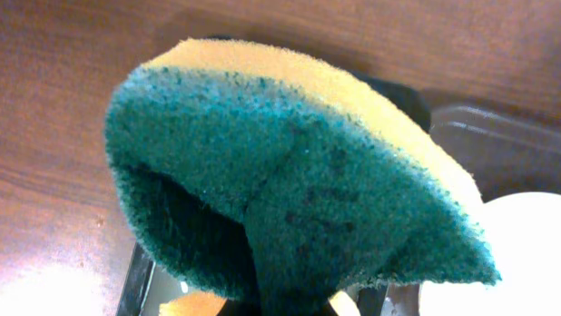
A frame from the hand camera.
Calculate the distance from the surface at [522, 153] to the surface at [48, 108]. Answer in a sentence.
=> The vector from the surface at [522, 153] to the surface at [48, 108] has a length of 42.0 cm.
Looking at this photo, what's the depth of the surface at [99, 175]? Answer in a sentence.
=> The distance between the lens and the surface at [99, 175] is 25.1 cm.
Estimate the distance that separates the surface at [290, 32] and the surface at [89, 39]. Answer in a sentence.
=> A string stretched from the surface at [290, 32] to the surface at [89, 39] would measure 17.6 cm.
Is the surface at [522, 153] nearer than 10 cm to the camera or not?
=> No
How far would I have to move to get from the surface at [93, 133] to the surface at [99, 175] in a straight line? Answer in a sentence.
=> Measured in 3D, the distance from the surface at [93, 133] to the surface at [99, 175] is 3.7 cm.
Checking: how far is the surface at [94, 211] from my camera right now? Answer in a sentence.
=> The camera is separated from the surface at [94, 211] by 25.0 cm.
Please tell me the depth of the surface at [48, 108] as seen from the camera. Answer in a sentence.
=> From where the picture was taken, the surface at [48, 108] is about 25.2 cm away.
How far away does the surface at [290, 32] sit from the point where this was shot? Use a full sentence.
=> The distance between the camera and the surface at [290, 32] comes out to 26.1 cm.
